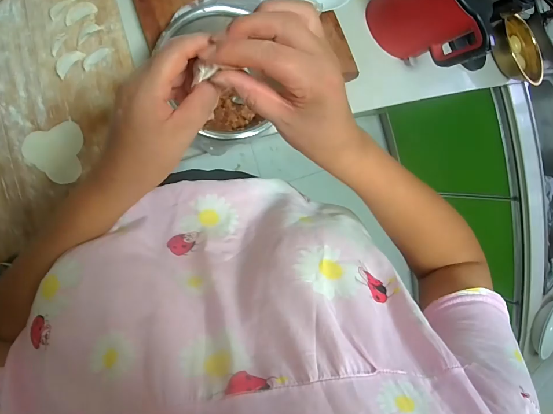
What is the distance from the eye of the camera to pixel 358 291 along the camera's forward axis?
0.25 meters

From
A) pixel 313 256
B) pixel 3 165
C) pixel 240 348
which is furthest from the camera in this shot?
pixel 3 165

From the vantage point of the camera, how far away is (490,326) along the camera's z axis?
0.24m

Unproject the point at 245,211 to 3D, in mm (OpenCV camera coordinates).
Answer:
(-30, 5, 340)

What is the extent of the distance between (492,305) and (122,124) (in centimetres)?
32.5

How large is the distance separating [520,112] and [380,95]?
540 millimetres

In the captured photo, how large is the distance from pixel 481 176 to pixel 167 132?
254.1 cm

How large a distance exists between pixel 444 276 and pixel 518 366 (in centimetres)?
13.0

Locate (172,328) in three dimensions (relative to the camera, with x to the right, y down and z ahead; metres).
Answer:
(-0.063, 0.075, 0.204)

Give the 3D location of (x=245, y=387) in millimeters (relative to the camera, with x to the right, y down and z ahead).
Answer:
(-14, 101, 180)

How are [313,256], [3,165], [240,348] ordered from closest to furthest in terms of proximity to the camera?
[240,348] → [313,256] → [3,165]

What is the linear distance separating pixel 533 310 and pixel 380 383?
41.75 inches

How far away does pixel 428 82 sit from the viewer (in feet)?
2.24

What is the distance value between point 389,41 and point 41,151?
64.9cm

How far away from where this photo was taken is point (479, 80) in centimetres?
75.9

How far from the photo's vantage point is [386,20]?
60.2 cm

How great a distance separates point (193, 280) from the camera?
266mm

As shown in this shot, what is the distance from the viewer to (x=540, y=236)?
2.818 feet

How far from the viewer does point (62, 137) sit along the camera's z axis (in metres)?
0.43

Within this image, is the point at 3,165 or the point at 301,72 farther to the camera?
the point at 3,165

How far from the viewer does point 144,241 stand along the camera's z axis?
26.6cm

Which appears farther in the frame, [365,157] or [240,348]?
[365,157]
